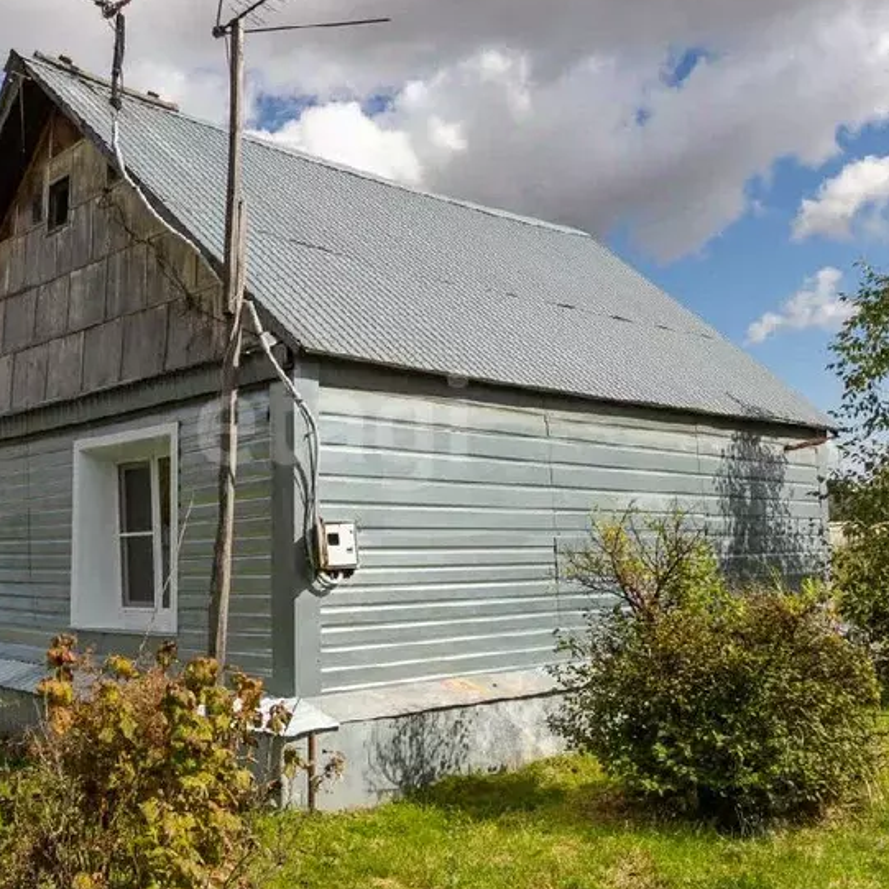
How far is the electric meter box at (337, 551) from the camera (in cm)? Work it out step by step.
Edges: (337, 521), (337, 575)
True span ~ 38.9 cm
Apparent span = 575 - 521 = 54 px
Focal length ~ 1060 px
Depth = focal length * true span / apparent span = 1060 * 38.9 / 54 = 763.6 cm
